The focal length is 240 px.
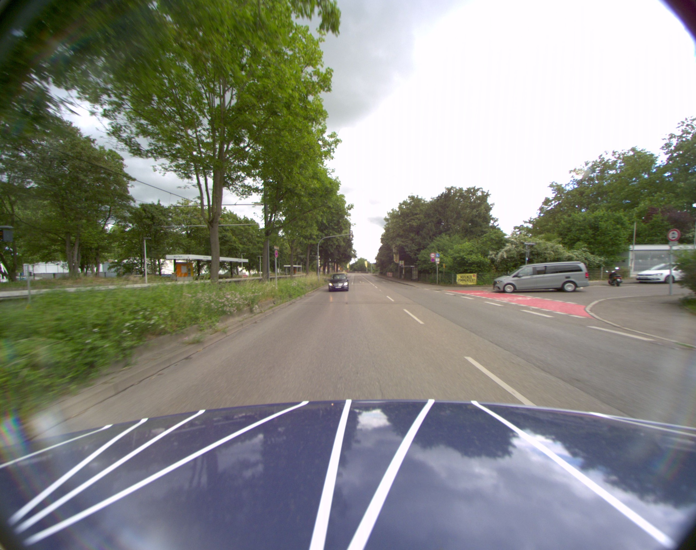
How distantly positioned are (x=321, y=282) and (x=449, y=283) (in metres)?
14.5

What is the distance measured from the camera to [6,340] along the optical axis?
332cm

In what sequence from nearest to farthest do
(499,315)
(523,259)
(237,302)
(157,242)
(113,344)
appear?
1. (113,344)
2. (237,302)
3. (499,315)
4. (523,259)
5. (157,242)

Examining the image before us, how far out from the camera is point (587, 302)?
12546 millimetres

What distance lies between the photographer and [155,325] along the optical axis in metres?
4.88

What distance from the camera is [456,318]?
938 centimetres

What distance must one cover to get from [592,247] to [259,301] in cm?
2777

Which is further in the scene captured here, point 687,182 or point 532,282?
point 687,182

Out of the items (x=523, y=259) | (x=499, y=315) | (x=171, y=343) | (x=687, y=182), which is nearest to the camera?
(x=171, y=343)

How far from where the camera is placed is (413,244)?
37128mm

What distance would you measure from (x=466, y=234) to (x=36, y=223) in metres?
46.5

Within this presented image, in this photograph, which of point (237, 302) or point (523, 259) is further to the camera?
point (523, 259)

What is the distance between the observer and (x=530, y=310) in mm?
11160

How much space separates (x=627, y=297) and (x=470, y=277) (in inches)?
402

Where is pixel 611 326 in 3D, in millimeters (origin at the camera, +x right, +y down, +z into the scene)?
(8488, 1566, 7928)

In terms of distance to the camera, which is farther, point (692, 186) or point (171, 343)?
point (692, 186)

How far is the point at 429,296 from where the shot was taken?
59.4ft

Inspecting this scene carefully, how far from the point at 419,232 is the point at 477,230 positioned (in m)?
8.24

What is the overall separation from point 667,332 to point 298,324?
35.7 feet

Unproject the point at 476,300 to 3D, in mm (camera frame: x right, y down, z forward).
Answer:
(7833, 1391, 15017)

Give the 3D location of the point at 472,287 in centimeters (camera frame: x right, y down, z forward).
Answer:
(1142, 87, 2264)

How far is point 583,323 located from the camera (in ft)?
27.5

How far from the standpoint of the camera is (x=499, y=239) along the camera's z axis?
22391mm
